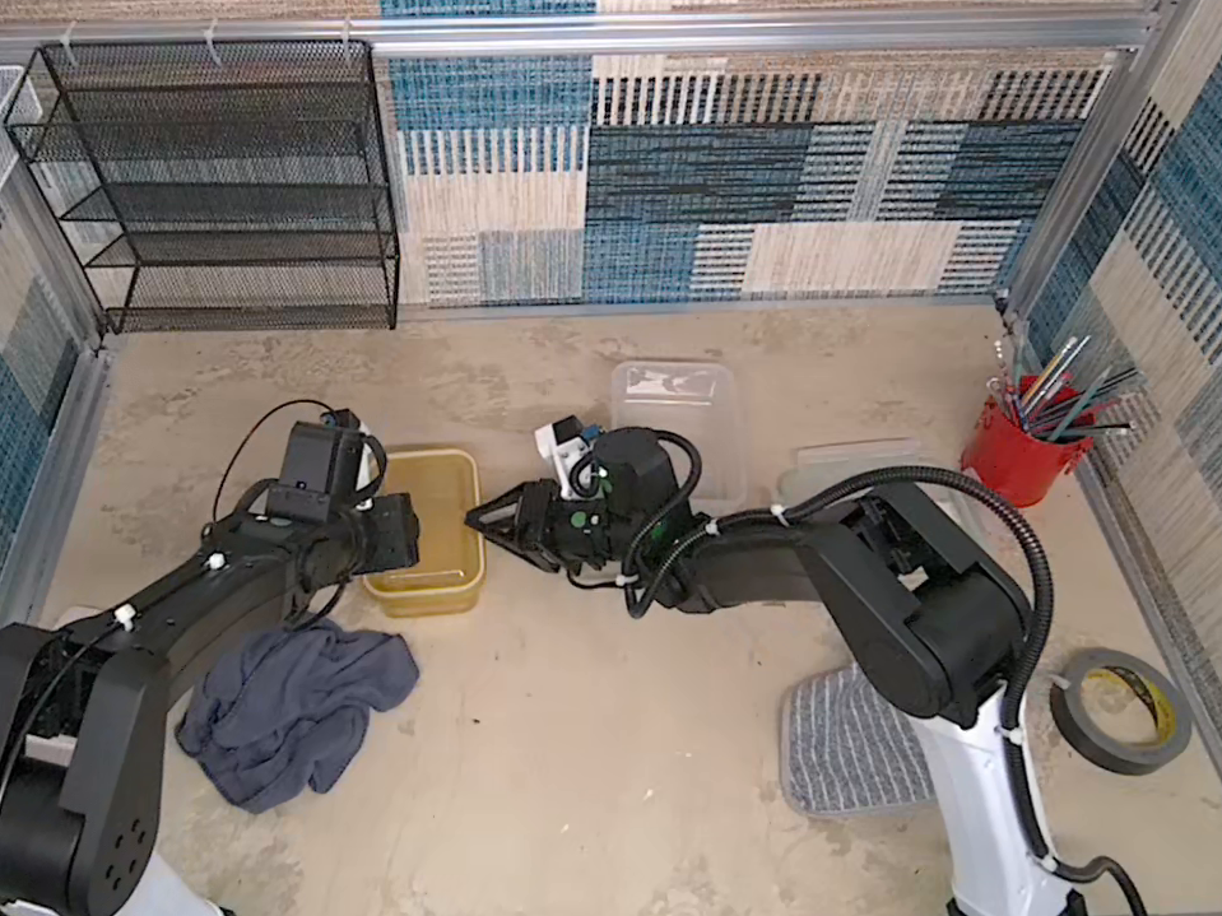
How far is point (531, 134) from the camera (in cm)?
107.9
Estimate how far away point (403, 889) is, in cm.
80.9
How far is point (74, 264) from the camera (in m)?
1.013
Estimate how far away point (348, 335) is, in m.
1.230
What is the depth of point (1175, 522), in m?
0.991
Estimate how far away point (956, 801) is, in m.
0.627
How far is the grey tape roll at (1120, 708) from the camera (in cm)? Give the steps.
True size ~ 11.4 cm
Endpoints: (1120, 646), (1120, 770)
Size in the image = 770 - 646 = 124 px
Focal length ~ 970 px
Depth = focal length * true size / size in the image = 970 * 11.4 / 124 = 89.2 cm
